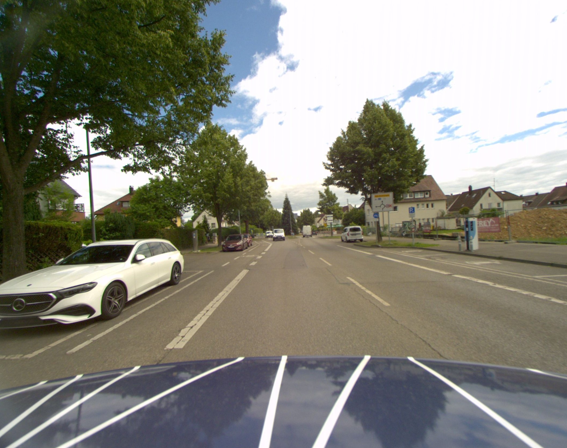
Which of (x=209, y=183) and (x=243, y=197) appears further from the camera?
(x=243, y=197)

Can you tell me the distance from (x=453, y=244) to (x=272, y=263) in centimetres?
1319

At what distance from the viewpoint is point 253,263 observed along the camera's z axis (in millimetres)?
13183

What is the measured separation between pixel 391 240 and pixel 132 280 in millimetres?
22353

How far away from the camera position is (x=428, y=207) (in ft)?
171

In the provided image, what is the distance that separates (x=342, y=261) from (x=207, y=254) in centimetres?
1177

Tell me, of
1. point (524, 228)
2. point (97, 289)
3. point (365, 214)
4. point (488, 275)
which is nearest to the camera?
point (97, 289)

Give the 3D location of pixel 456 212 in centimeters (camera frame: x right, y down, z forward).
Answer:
(3845, -257, 5434)

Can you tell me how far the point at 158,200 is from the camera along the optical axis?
69.8 feet

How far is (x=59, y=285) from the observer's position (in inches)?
169

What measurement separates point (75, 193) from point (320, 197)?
1419 inches

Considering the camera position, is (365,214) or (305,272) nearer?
(305,272)

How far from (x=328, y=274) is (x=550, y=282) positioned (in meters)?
6.00

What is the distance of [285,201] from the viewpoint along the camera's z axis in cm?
7200

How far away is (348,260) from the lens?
1245 centimetres

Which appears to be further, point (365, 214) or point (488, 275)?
point (365, 214)

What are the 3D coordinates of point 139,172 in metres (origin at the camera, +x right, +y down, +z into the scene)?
(-5.20, -1.85, 8.99)

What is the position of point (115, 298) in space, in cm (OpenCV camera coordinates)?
(-325, 144, 470)

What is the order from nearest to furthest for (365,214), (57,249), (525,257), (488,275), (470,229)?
(488,275) < (525,257) < (57,249) < (470,229) < (365,214)

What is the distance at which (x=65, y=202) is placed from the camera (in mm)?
23578

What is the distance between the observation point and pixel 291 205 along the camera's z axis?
239 feet

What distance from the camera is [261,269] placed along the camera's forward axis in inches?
424

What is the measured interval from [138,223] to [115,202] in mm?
35391
